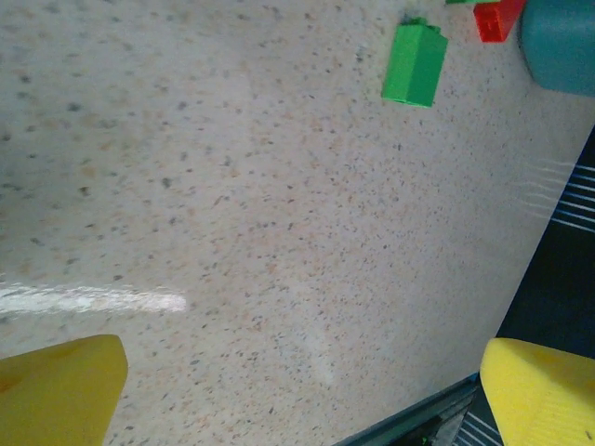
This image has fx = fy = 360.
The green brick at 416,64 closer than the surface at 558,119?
yes
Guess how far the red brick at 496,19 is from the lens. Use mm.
About 240 mm.
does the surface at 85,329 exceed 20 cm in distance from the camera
no
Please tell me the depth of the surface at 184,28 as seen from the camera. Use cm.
Estimated at 12.1 cm.
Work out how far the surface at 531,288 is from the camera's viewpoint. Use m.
Estimated at 0.703 m.
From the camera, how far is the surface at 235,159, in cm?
Somewhere near 15.3 cm.
